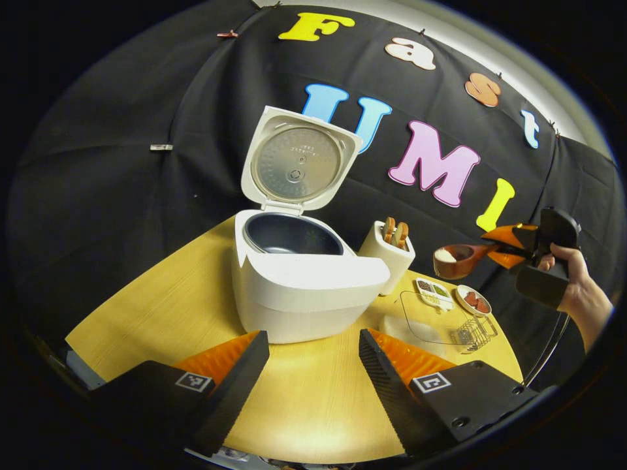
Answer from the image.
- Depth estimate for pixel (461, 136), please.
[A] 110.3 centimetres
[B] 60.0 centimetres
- [B]
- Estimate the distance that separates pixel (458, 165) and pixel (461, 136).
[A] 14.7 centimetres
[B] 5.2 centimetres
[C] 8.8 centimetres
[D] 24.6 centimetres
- [A]
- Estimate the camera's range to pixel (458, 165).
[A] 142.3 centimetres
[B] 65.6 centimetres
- [B]
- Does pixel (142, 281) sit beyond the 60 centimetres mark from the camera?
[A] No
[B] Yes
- [A]
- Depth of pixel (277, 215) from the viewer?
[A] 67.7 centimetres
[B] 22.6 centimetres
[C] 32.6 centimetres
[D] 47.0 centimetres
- [D]
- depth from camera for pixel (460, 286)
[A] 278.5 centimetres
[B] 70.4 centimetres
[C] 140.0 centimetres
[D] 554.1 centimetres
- [B]
